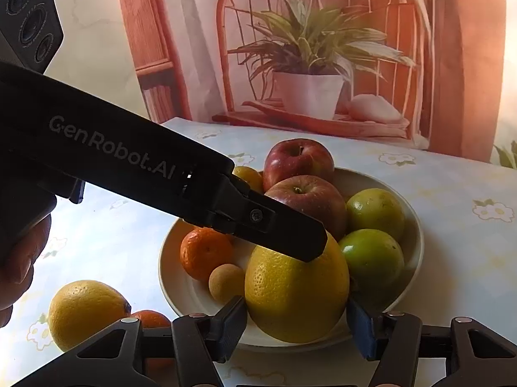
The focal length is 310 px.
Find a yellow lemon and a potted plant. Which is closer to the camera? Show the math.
Yellow lemon: pixel (295, 300), depth ≈ 12.3 cm
Potted plant: pixel (312, 49), depth ≈ 46.1 cm
Compare the depths: 12.3 < 46.1
Closer to the camera: yellow lemon
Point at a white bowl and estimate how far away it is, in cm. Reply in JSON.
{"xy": [186, 294], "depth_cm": 20.7}
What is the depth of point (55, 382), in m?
0.047
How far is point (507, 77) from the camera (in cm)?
34.1
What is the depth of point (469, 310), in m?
0.181
